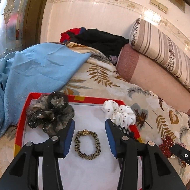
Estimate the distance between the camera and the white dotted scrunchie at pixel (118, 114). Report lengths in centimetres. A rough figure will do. The camera is 21 cm from the white dotted scrunchie at pixel (118, 114).
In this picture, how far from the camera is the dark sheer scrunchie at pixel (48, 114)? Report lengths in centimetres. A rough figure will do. Depth: 13 cm.
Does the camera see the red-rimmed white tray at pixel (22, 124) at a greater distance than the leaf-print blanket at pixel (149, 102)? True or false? false
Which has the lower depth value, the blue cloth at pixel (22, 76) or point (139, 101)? The closer one is the blue cloth at pixel (22, 76).
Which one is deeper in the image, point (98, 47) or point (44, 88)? It would be point (98, 47).
